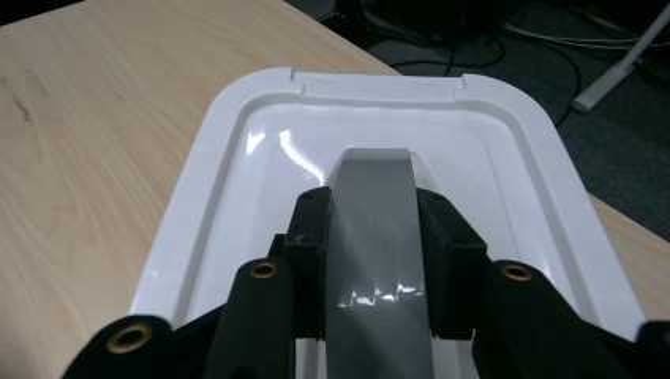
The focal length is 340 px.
Along the viewing direction, how far away is the spot at pixel (449, 308)? Use a full sentence.
The camera's distance to the spot at pixel (449, 308) comes out to 7.3 cm.
Quick one: depth of the lid at (237, 158)? Use a full sentence.
Measured from the camera, the lid at (237, 158) is 15.9 cm away.
From this vantage point, how far off is the spot at pixel (574, 160)? Use a full sentence.
The camera sees the spot at pixel (574, 160) at a depth of 123.7 cm.
The spot at pixel (26, 100) or the grey handle at (372, 237): which one is farther away from the camera? Use a full sentence.
Checking the spot at pixel (26, 100) against the grey handle at (372, 237), the farther from the camera turns out to be the spot at pixel (26, 100).
Is the spot at pixel (109, 112) less than 70 cm away from where the picture was taken?
yes
Distance of the lid at (237, 158) relative to the grey handle at (372, 237)? Use a full sentence.
The direct distance between the grey handle at (372, 237) and the lid at (237, 158) works out to 9.6 cm.
